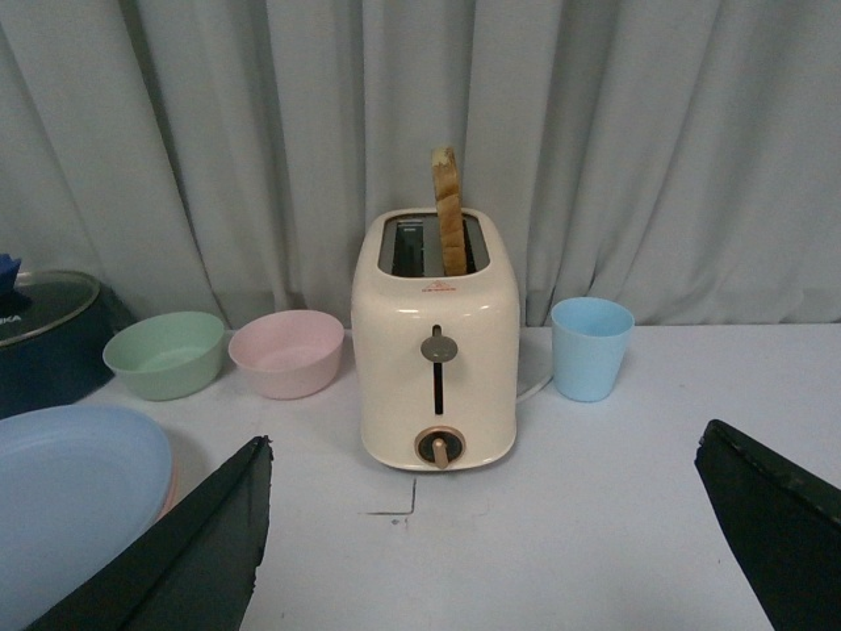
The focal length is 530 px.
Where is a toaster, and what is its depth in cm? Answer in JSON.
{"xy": [436, 335], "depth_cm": 35.9}
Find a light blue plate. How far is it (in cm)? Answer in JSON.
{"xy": [86, 469], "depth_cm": 44.4}
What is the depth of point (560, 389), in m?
0.525
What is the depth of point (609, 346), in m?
0.474
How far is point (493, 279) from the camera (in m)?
0.392
